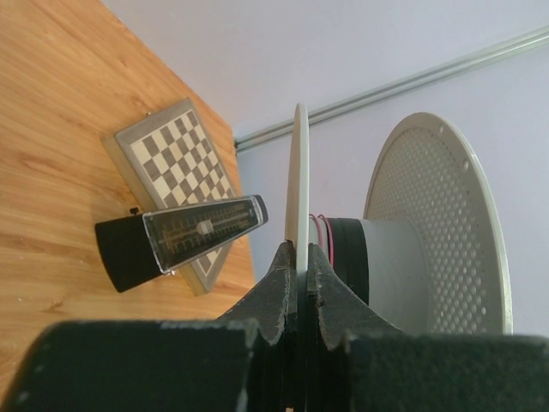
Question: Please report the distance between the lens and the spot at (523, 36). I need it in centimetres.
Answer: 83.2

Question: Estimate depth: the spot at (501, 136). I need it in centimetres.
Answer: 81.2

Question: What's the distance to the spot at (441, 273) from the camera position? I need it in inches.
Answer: 5.9

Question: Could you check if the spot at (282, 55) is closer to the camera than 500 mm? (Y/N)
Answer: N.

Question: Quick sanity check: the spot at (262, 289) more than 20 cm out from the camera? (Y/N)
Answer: N.

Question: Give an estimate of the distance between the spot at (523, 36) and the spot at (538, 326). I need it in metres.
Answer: 0.665

